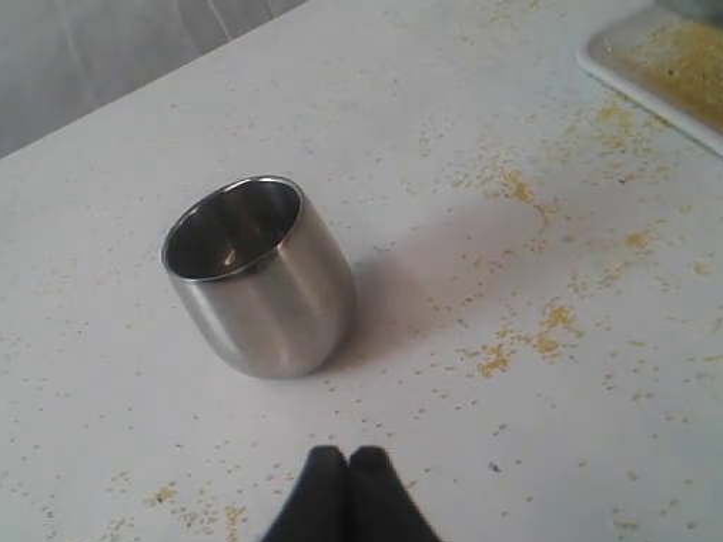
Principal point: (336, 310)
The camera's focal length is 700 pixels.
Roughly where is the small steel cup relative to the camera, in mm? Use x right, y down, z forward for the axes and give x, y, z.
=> (-32, -18, 276)
